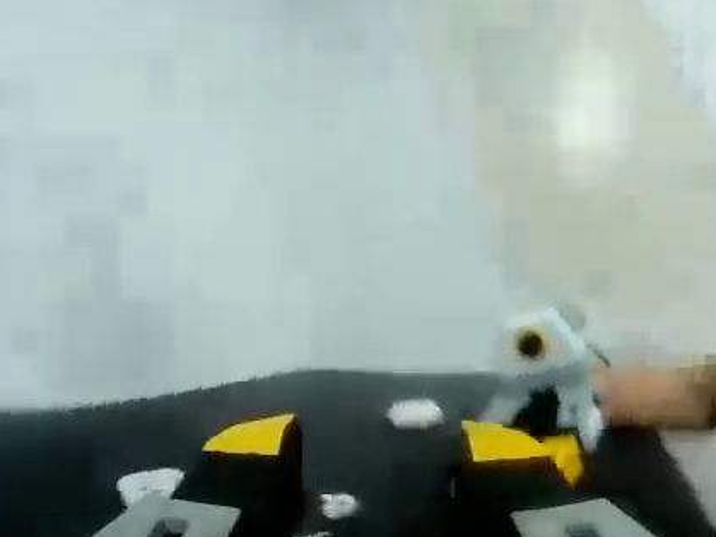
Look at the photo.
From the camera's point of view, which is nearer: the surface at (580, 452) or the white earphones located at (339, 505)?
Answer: the surface at (580, 452)
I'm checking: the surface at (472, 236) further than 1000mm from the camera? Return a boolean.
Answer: false
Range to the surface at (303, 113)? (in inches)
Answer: ~38.9in
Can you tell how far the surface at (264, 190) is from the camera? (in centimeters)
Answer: ~84.4cm
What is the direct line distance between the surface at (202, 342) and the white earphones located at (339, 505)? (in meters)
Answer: ~0.531m
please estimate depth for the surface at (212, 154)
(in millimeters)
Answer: ~699mm
